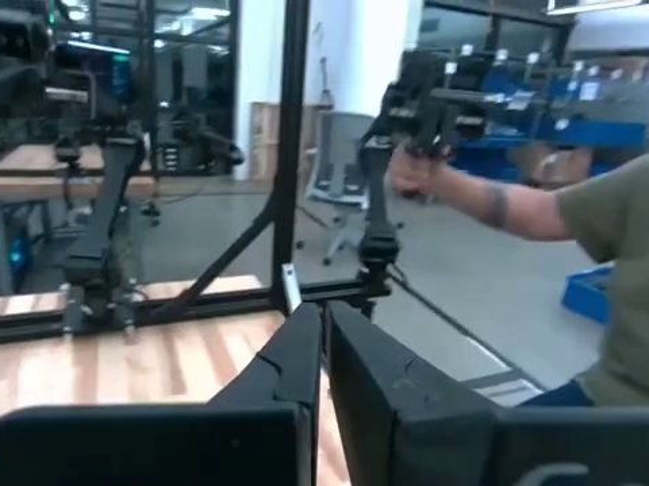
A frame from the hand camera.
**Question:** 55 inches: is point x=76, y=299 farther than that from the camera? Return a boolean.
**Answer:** False

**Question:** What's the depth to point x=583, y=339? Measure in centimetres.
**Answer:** I'd say 284.3 centimetres.

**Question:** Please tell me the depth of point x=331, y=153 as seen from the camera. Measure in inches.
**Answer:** Depth: 140.4 inches.

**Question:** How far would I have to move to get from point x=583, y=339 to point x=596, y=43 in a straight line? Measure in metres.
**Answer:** About 4.271 metres, straight-line.

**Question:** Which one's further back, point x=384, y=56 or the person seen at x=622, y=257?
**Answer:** Point x=384, y=56 is farther.

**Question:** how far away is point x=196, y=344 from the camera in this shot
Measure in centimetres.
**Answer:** Somewhere near 80.2 centimetres.

